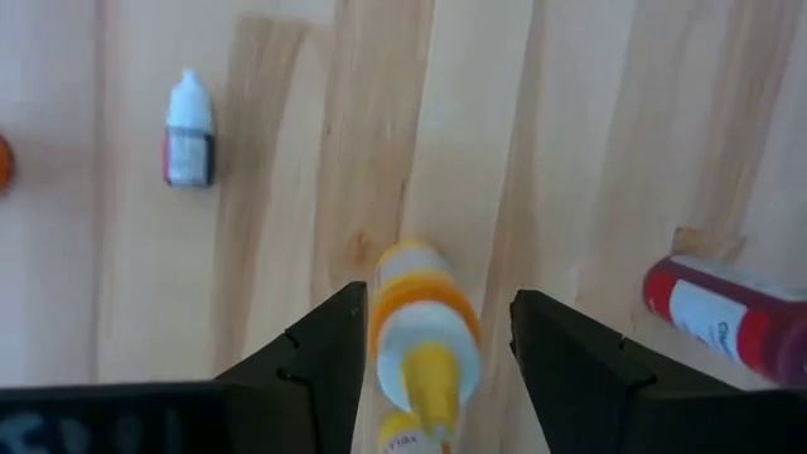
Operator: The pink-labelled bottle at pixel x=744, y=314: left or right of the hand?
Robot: right
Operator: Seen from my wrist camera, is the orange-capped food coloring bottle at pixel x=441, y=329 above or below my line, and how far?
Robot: down 0.005 m
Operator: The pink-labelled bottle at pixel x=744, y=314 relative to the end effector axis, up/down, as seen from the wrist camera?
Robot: down 0.023 m
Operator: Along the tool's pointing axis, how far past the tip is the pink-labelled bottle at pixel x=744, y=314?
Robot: 0.031 m
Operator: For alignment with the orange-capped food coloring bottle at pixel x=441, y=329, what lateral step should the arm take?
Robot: left 0.001 m
